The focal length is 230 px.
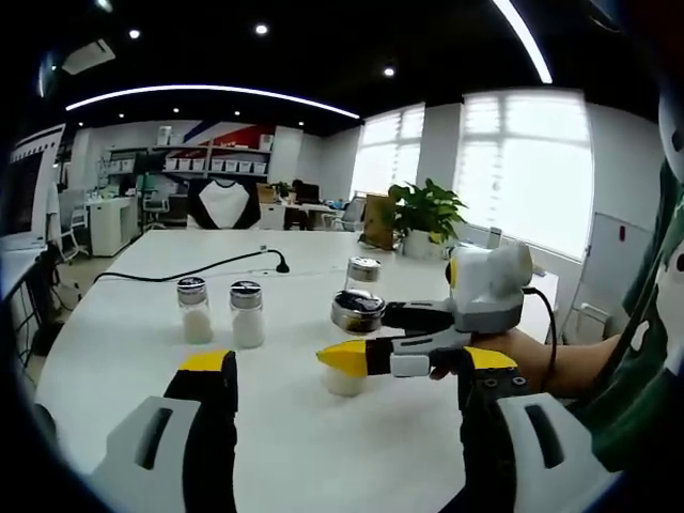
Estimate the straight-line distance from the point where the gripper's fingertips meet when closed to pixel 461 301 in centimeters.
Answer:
10.0

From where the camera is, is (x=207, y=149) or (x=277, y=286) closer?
(x=277, y=286)

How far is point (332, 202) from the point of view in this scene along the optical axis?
12.338 feet

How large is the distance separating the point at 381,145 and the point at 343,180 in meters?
1.197

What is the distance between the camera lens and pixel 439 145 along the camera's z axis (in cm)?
254.7

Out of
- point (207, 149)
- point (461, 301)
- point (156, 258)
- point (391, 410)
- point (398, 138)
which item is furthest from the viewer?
point (207, 149)

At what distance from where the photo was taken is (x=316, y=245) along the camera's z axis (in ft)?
3.104

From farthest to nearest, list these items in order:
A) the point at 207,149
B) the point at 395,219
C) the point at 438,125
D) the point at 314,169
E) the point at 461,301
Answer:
the point at 314,169
the point at 207,149
the point at 438,125
the point at 395,219
the point at 461,301

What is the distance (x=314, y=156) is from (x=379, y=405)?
5.713 meters

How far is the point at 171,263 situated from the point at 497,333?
2.312ft

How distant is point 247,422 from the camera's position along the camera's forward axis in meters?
0.160

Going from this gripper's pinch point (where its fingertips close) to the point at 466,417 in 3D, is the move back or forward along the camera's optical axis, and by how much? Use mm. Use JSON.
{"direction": "back", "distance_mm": 59}

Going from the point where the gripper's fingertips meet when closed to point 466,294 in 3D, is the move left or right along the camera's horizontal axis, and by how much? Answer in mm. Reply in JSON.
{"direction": "right", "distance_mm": 95}

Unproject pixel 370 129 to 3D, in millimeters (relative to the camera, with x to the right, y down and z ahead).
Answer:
(403, -2405, 3864)

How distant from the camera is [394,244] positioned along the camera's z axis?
112.4 cm

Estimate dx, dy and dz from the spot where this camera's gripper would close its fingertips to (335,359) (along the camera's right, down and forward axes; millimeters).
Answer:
(-10, 41, 55)

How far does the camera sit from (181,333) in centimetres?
25.4

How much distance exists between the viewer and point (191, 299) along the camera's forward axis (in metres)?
0.235

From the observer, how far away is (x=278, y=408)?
19.0 cm

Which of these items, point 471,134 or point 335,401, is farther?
point 471,134

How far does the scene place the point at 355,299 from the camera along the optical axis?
0.722 feet

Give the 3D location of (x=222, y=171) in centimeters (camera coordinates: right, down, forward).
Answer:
(-264.6, -172.4, 392.4)

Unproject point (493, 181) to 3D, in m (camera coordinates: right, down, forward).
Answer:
(1.595, -0.809, 2.026)

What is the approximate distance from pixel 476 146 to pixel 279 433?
9.602 feet

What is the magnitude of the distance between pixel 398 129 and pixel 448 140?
113.7cm

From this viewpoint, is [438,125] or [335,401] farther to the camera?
[438,125]

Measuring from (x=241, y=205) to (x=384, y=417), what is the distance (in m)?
1.289
